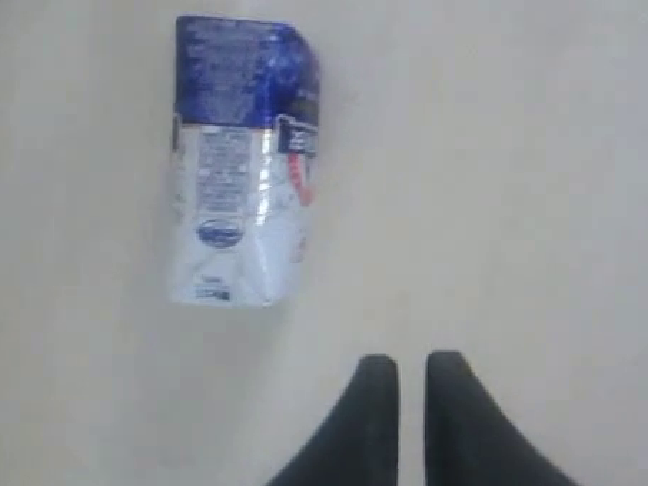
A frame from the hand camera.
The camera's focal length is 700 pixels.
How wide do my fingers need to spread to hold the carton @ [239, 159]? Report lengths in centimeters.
Roughly 5.0 cm
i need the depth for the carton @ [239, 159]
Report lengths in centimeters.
Roughly 24.9 cm
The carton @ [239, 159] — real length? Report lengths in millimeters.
Roughly 99 mm
